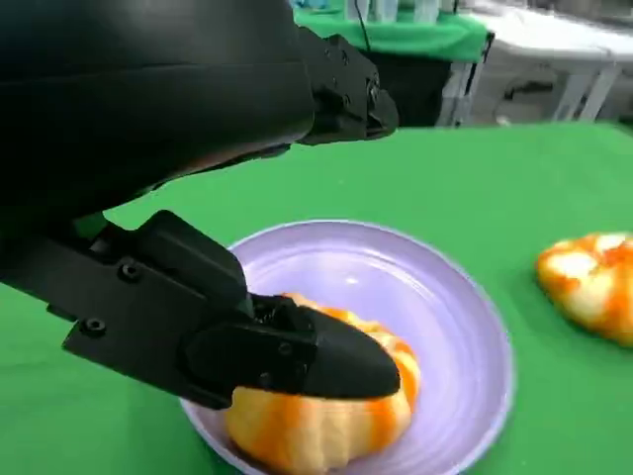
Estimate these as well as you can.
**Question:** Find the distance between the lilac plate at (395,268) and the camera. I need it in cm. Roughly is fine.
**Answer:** 29 cm.

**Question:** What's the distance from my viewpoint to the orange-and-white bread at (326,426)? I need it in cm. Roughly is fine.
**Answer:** 17 cm.

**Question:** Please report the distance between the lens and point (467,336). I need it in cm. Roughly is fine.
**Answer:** 25 cm.

